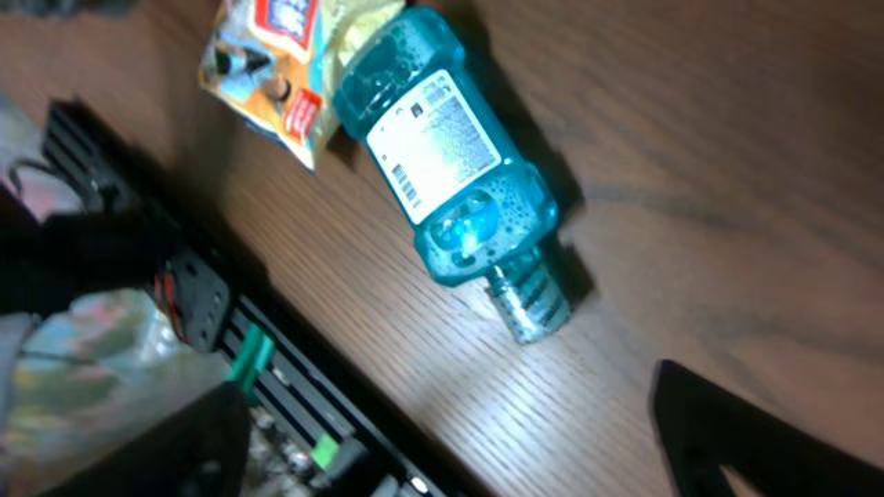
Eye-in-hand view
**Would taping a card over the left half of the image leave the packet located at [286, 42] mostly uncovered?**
No

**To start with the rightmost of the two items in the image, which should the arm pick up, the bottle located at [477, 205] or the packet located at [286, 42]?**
The bottle

